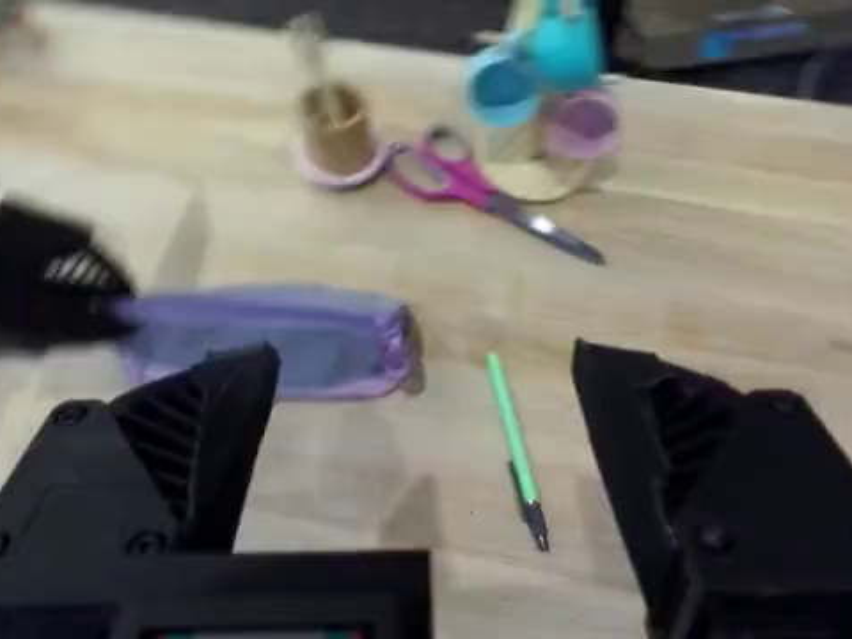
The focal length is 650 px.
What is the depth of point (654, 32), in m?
1.659
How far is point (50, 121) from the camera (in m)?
0.607
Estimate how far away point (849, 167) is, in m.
0.572
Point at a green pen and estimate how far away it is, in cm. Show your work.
Location: (515, 442)
Opposite edges: (490, 352), (542, 551)
Size in pixels = sqrt((542 - 490)^2 + (551 - 352)^2) = 206 px
Actual size ≈ 14.6 cm
Depth = focal length * actual size / size in pixels = 650 * 14.6 / 206 = 46.1 cm
